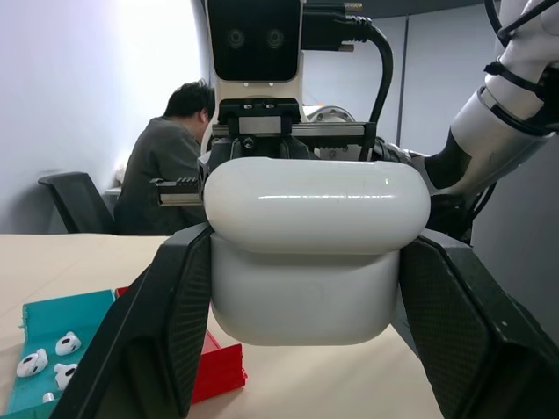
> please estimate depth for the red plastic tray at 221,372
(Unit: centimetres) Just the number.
25.8
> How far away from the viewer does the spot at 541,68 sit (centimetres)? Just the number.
24.2
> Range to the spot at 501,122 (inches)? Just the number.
10.7
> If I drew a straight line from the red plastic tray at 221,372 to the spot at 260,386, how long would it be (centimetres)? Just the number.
4.1
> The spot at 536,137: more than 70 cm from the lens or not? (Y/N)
N
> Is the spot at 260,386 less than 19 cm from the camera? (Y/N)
N
